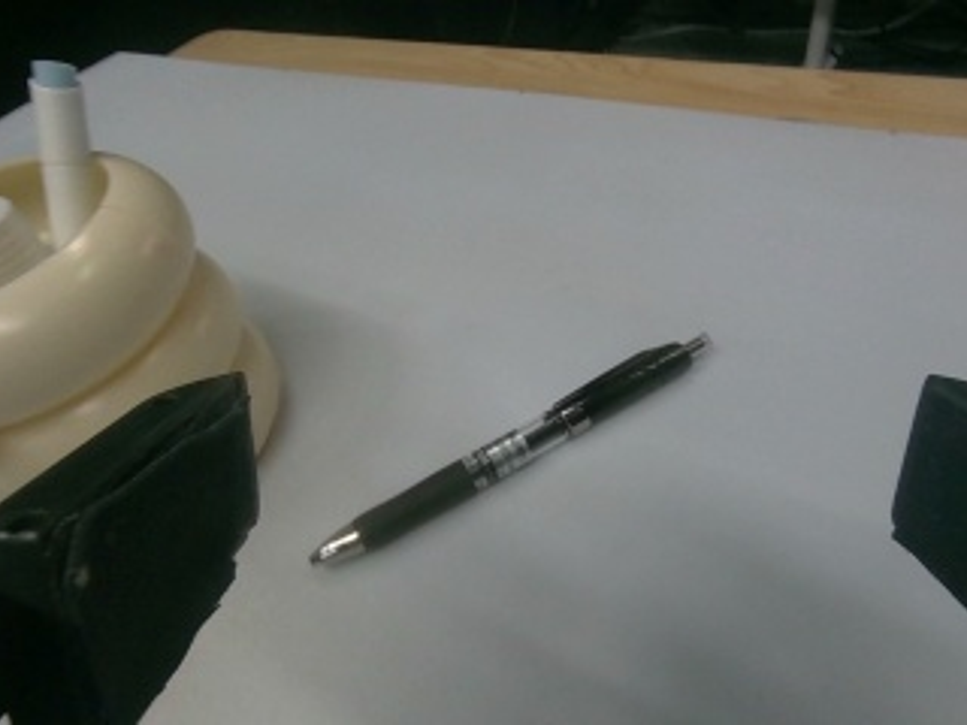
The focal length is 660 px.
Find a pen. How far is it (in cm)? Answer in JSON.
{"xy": [657, 367], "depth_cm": 22.4}
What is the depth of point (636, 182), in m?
0.313
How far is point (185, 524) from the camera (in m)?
0.067
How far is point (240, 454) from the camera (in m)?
0.074
